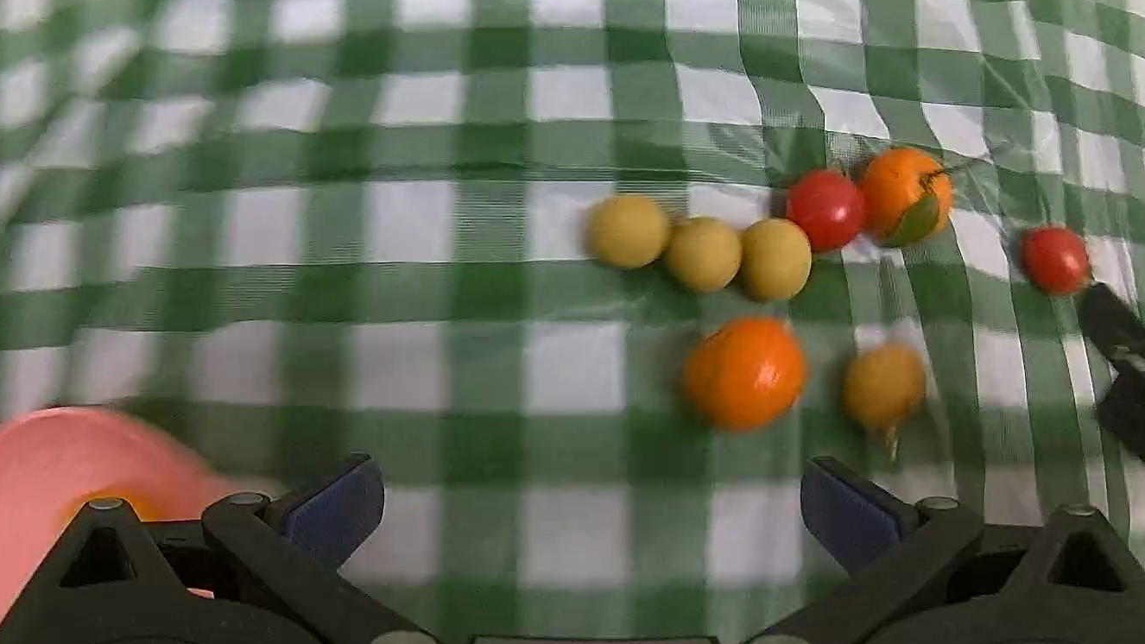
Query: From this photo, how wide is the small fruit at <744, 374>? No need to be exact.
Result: Maybe 37mm.
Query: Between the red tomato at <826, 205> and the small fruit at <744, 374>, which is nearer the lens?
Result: the small fruit
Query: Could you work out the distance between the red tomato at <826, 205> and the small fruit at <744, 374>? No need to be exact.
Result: Straight line: 74mm.
